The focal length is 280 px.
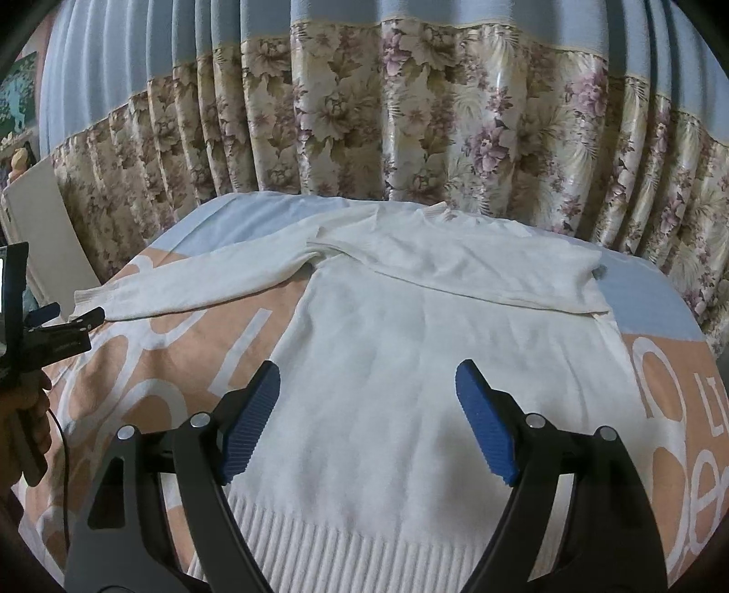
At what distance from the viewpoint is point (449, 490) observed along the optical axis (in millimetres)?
146

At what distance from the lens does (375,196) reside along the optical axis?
2.548 feet

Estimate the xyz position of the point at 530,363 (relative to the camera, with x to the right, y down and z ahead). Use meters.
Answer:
(0.151, 0.065, 0.218)

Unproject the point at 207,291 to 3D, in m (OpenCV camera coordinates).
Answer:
(-0.190, 0.000, 0.302)

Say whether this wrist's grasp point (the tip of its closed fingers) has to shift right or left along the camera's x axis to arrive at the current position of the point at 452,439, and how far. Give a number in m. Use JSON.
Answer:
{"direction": "right", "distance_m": 0.062}

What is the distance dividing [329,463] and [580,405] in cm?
21.1

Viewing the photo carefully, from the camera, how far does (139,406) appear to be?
0.184 metres

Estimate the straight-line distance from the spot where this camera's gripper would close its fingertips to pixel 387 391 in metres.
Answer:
0.091

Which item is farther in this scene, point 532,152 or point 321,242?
point 532,152

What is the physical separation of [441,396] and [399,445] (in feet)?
0.174

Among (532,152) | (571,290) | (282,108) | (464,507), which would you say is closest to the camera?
(464,507)

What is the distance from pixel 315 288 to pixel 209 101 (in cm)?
70.3

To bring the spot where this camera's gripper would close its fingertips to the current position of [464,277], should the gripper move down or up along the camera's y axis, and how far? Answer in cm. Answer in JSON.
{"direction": "up", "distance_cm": 5.3}

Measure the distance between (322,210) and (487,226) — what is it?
274 mm

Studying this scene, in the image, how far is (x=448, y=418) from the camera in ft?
0.617

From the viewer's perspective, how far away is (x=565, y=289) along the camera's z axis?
283 millimetres

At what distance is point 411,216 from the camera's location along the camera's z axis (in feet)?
1.406

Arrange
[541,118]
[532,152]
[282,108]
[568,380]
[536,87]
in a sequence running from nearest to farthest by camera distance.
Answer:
[568,380]
[536,87]
[541,118]
[532,152]
[282,108]

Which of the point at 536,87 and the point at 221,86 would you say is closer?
the point at 536,87

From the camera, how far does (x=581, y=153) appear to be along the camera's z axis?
0.408 meters

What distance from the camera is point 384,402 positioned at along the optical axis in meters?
0.202

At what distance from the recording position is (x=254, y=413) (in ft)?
0.279

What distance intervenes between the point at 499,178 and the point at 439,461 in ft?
1.822

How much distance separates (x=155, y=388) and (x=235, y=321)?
114 mm

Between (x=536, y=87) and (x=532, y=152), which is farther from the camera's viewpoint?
(x=532, y=152)

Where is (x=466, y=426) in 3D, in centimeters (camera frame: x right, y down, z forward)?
(7.5, 9.9, 18.1)

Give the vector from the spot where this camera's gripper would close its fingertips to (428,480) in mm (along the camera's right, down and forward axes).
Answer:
(41, 88, 24)
